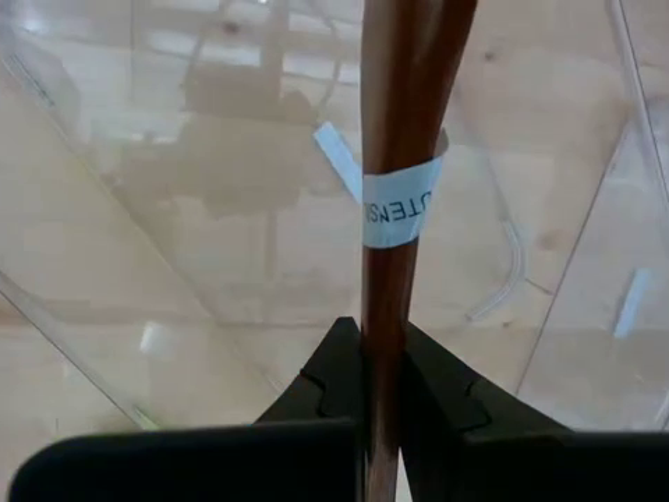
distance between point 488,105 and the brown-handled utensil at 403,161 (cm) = 16.4
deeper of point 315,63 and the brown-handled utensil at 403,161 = point 315,63
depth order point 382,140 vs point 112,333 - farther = point 112,333
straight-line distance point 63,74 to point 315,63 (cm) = 9.4
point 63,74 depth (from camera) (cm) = 16.4
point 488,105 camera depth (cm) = 20.6
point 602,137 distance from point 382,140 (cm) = 21.0
